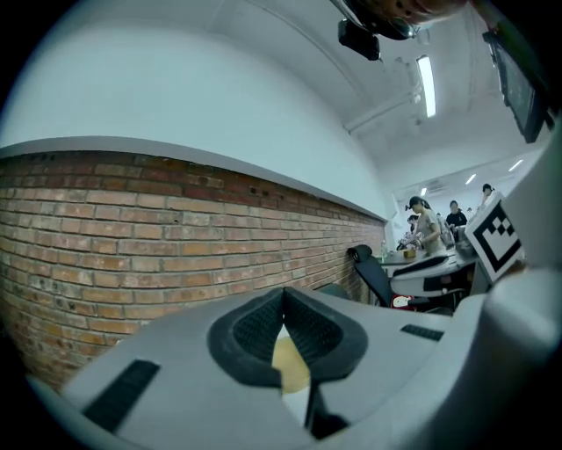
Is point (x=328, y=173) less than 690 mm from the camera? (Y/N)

N.

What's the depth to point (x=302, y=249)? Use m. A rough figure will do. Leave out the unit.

0.80

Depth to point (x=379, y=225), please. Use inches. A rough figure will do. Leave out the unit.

90

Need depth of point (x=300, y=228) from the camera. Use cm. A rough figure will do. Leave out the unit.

83

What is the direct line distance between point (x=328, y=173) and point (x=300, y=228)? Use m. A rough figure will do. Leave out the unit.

0.49

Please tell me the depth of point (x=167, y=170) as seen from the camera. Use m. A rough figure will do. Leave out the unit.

0.42

